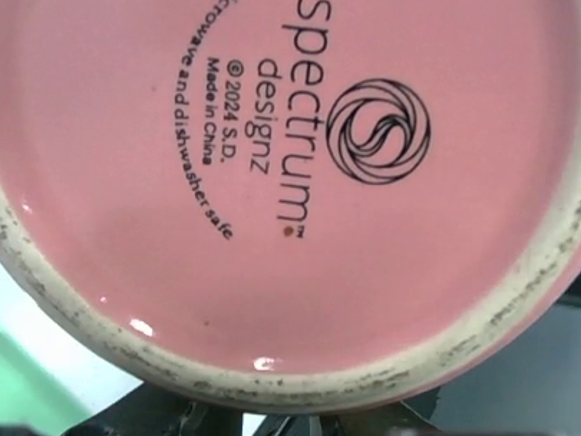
The camera sees the spot at <50, 78> at a depth of 3.2 inches.
The distance from the camera to the spot at <492, 99> comes out to 3.0 inches.
The spot at <390, 138> appears at a camera distance of 3.0 inches.
Measured in 3D, the distance from the spot at <492, 99> to the spot at <55, 181> is 2.4 inches.
